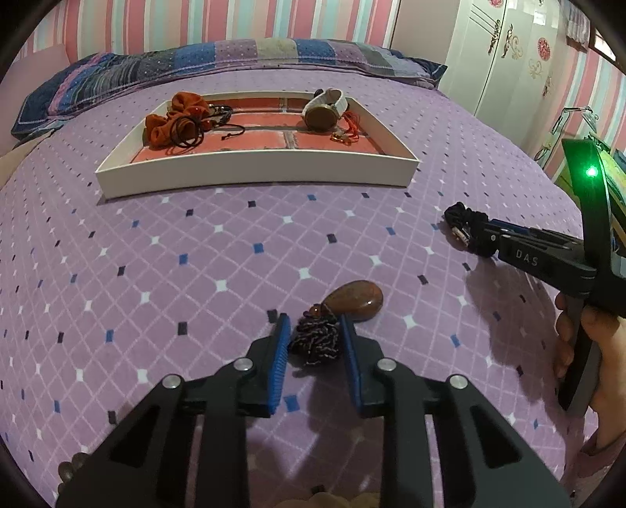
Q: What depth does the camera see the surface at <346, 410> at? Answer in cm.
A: 10.1 centimetres
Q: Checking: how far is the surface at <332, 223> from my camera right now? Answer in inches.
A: 7.4 inches
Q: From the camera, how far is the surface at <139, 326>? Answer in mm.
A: 112 millimetres
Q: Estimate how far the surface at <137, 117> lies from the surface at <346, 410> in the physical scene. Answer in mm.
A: 582 millimetres
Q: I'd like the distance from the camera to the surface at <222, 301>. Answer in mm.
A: 132 millimetres
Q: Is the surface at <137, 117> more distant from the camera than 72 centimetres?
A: no
